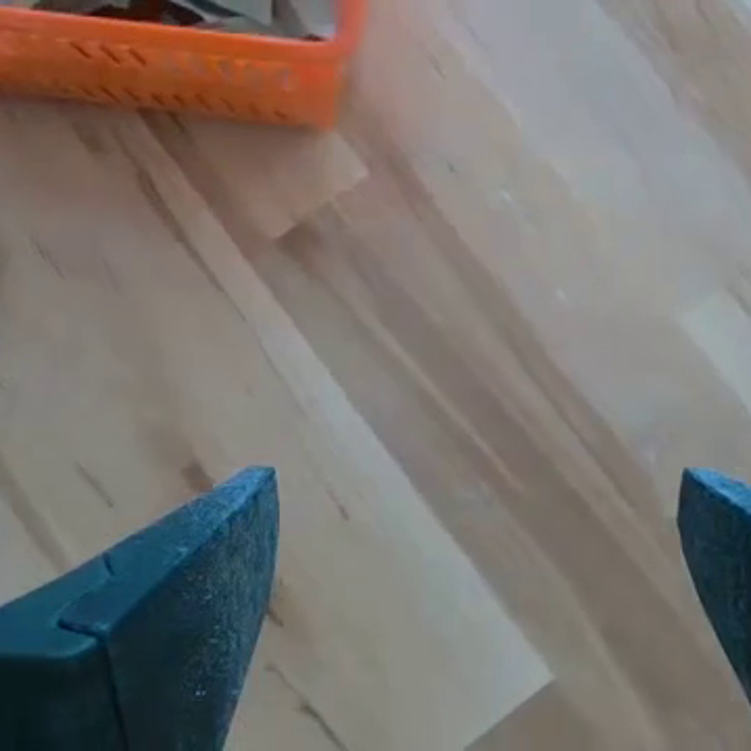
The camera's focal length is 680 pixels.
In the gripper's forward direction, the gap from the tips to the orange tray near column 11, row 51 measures 9.2 cm.
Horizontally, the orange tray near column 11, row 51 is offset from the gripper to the left.
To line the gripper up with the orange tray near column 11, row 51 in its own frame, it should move 11.5 cm left and 7.3 cm up.
